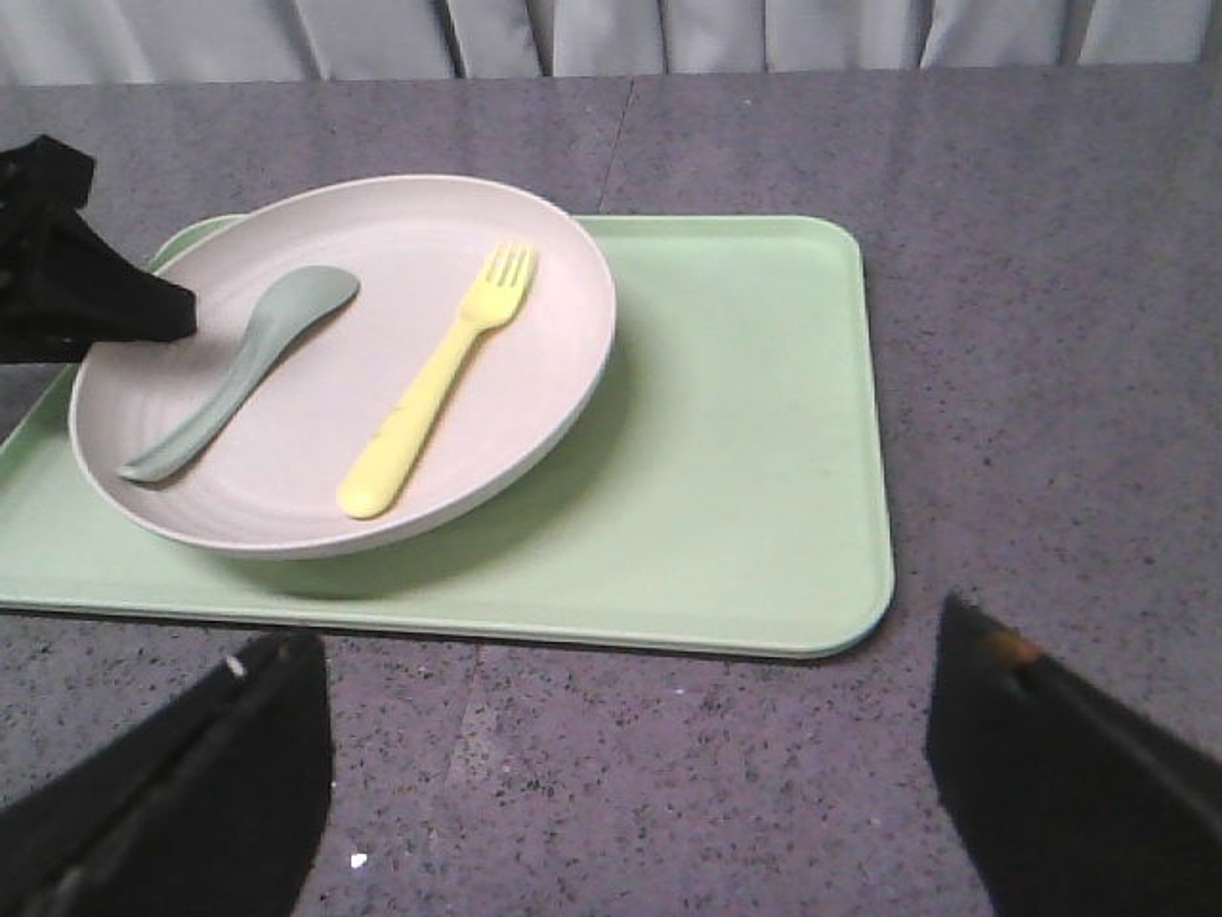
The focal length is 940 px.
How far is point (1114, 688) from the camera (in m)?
0.308
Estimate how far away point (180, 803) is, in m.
0.082
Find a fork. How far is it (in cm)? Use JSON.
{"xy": [375, 482], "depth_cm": 38.9}
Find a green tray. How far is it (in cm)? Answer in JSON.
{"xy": [707, 514], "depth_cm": 37.1}
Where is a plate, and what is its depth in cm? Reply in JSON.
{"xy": [413, 234], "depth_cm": 48.9}
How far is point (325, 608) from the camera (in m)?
0.347
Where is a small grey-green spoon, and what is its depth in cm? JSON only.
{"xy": [308, 295], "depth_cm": 47.4}
